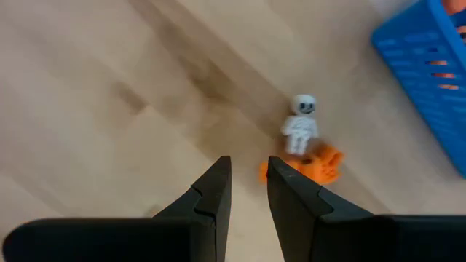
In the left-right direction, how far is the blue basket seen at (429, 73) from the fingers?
8.5 cm to the right
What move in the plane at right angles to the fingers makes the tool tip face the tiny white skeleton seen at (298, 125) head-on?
2.8 cm to the right, then 1.0 cm up
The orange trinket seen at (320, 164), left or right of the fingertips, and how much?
4.0 cm to the right
